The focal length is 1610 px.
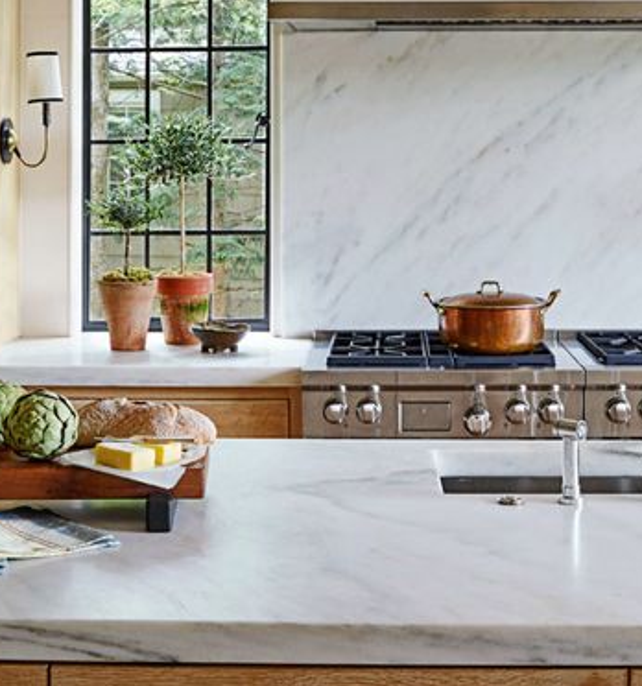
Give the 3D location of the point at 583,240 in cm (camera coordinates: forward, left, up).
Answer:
(489, -80, 31)

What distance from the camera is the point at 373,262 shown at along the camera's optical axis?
492 cm

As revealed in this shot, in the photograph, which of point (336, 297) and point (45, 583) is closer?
point (45, 583)

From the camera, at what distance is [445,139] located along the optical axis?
4.89 meters

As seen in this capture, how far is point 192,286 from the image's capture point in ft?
15.6

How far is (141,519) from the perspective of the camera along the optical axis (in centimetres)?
242

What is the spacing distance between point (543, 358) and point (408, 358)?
1.17 feet

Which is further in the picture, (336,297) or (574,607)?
(336,297)

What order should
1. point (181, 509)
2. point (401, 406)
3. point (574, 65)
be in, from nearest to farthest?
point (181, 509)
point (401, 406)
point (574, 65)

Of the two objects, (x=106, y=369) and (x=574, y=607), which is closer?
(x=574, y=607)

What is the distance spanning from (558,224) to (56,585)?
3.15 metres

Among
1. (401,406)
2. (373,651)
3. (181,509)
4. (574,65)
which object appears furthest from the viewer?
(574,65)

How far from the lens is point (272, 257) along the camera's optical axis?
16.4 ft

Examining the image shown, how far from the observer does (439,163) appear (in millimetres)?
4898

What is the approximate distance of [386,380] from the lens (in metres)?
4.12

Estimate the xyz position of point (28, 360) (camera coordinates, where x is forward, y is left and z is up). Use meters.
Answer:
(4.40, 0.79, -0.05)

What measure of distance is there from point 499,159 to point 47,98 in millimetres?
1348

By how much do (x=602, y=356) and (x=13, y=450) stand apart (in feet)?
7.25

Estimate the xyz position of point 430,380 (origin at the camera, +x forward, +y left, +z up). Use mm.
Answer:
(4119, -281, -97)

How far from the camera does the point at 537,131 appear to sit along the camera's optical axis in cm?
487

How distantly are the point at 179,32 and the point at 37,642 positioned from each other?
3492 millimetres

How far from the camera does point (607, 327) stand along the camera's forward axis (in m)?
4.89

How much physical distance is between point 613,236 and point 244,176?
116 cm
